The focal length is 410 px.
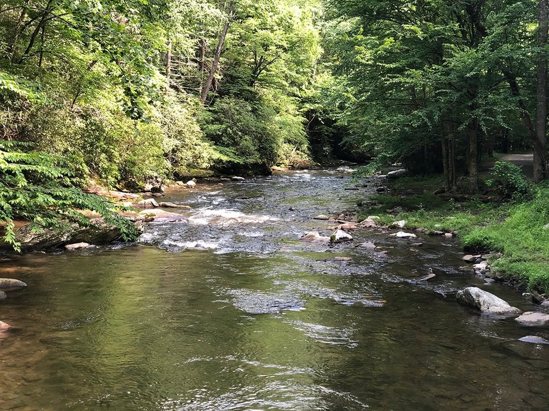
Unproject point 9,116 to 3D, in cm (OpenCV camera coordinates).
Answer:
(-749, -253, 1160)

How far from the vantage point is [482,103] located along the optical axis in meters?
13.5

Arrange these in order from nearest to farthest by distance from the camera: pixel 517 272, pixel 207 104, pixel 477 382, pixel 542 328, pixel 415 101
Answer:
pixel 477 382 < pixel 542 328 < pixel 517 272 < pixel 415 101 < pixel 207 104

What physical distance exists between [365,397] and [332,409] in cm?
42

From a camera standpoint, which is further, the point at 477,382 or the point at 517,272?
the point at 517,272

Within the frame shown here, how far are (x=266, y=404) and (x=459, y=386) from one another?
6.87ft

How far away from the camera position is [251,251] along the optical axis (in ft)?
33.6

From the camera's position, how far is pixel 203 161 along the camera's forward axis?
78.8 feet

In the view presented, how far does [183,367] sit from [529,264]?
679cm

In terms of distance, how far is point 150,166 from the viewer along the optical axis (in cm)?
1912

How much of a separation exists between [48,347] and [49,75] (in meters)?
9.70

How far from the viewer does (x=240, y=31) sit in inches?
1163

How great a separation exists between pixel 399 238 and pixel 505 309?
529 centimetres

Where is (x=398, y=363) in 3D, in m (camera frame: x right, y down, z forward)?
(1.48, 1.88, 4.89)

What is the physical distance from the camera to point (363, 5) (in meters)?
15.9

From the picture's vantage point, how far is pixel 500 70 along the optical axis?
552 inches

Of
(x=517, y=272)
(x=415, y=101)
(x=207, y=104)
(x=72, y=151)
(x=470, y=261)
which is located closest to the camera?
(x=517, y=272)

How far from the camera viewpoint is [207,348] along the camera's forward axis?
204 inches

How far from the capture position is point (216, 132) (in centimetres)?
2614

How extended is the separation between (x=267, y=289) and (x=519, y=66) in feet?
40.2

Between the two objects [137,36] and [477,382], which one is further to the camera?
[137,36]

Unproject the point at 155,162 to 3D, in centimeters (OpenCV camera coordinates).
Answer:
(-557, -202, 1922)

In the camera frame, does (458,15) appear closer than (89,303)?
No
